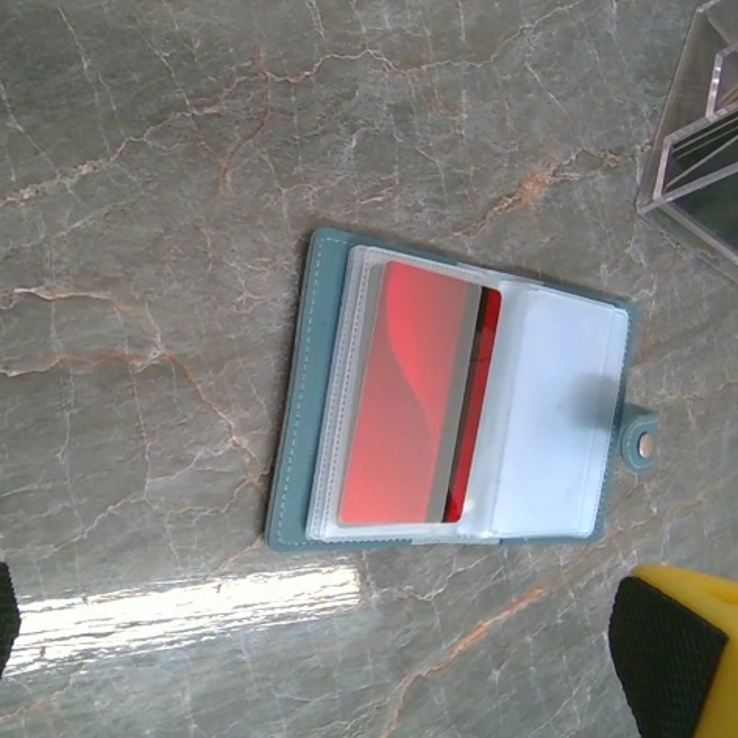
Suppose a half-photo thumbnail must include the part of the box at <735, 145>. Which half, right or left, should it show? right
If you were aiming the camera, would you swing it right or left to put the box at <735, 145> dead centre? right
